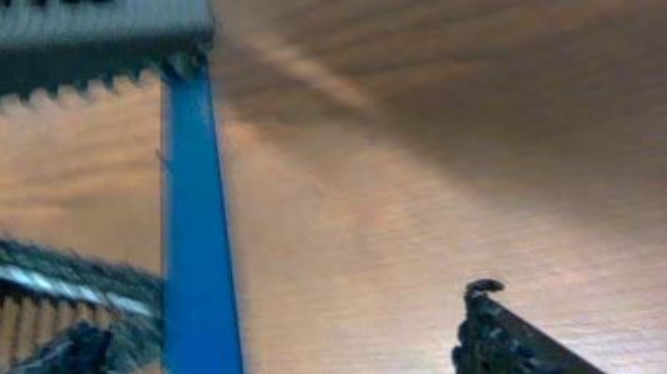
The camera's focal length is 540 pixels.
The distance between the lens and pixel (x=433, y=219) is 0.245 m.
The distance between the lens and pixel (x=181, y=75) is 0.084 m.
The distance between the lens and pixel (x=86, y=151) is 0.341 m.
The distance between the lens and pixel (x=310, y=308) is 0.262 m.
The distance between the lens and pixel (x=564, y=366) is 0.075 m.
